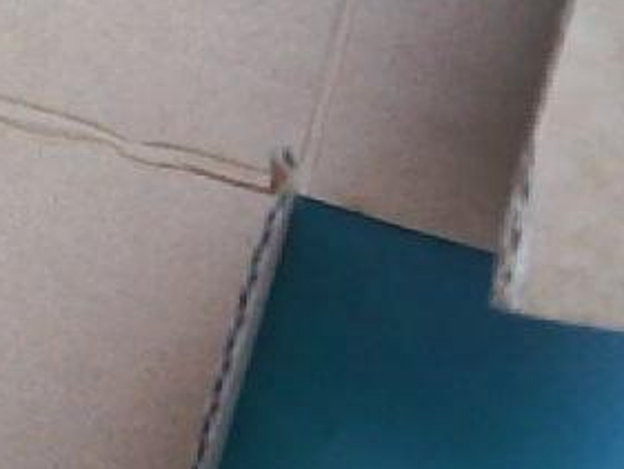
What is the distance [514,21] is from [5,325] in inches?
4.06

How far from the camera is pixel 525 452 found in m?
0.186

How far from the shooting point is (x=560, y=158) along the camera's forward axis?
0.111m

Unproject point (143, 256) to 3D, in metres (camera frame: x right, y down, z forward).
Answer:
(-0.030, 0.004, 0.193)

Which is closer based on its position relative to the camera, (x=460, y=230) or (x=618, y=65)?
(x=618, y=65)

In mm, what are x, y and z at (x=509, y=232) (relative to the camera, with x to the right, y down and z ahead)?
(19, 0, 110)

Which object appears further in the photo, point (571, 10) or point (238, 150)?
point (238, 150)

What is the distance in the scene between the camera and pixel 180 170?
0.192 m

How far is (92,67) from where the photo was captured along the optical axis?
0.193 metres

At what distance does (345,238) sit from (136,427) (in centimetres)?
5.1

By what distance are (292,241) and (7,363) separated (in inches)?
2.27

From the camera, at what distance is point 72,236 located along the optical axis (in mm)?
195

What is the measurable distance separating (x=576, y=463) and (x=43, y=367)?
94mm

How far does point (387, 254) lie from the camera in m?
0.188

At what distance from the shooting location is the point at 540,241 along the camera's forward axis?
0.111 m

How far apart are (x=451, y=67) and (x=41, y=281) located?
8.1 centimetres

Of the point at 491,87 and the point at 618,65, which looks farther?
the point at 491,87

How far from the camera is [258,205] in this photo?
0.190 meters

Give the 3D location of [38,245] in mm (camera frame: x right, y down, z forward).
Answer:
(-50, 2, 196)

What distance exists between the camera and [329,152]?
188 millimetres
